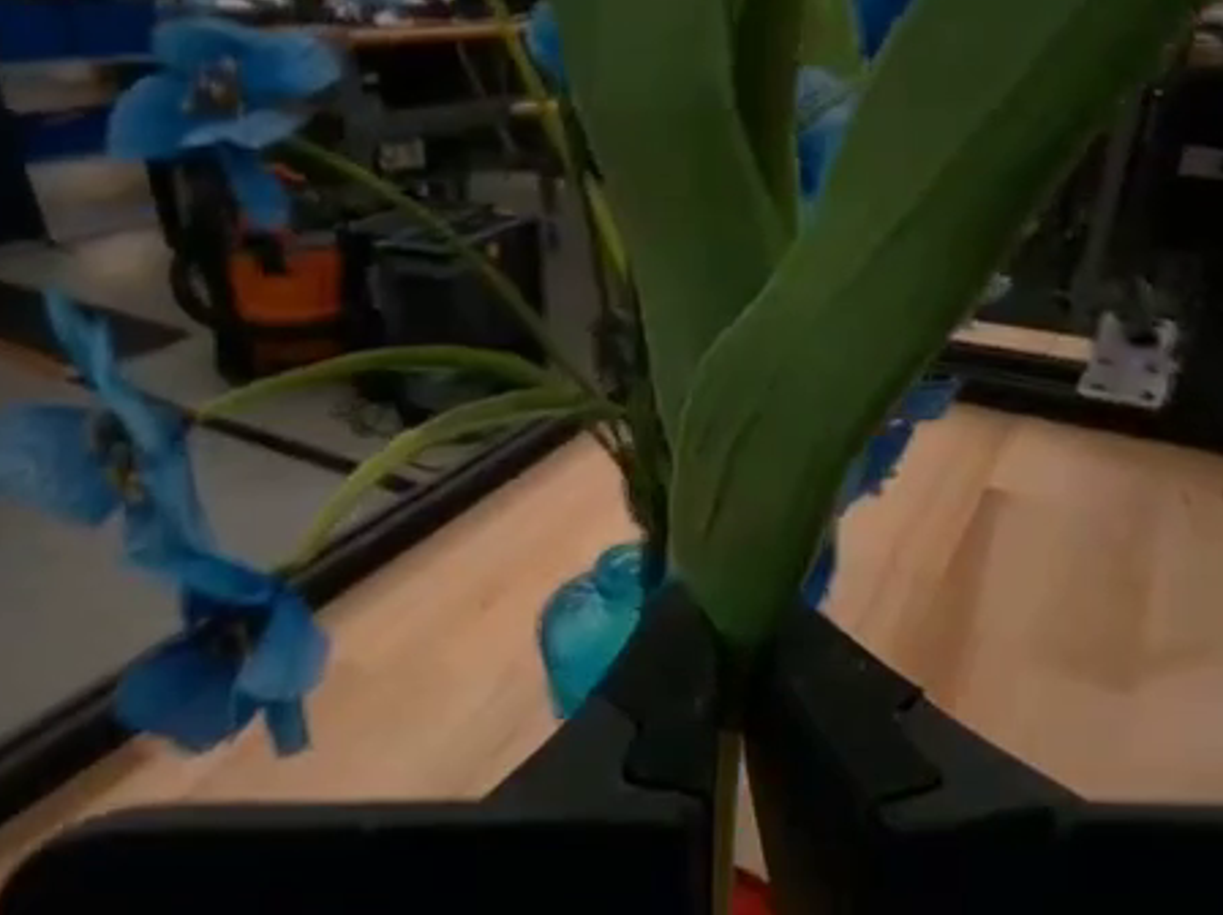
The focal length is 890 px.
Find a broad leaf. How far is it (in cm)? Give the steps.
Pixel: (646, 31)
Edge pixels: (608, 201), (753, 161)
Apparent span = sqrt((753 - 608)^2 + (201 - 161)^2) = 150 px
Physical span ≈ 1.7 cm
Distance = focal length * physical span / apparent span = 890 * 1.7 / 150 = 10.1 cm
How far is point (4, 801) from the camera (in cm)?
31.5
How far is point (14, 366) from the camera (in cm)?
297.8
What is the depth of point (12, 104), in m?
3.724
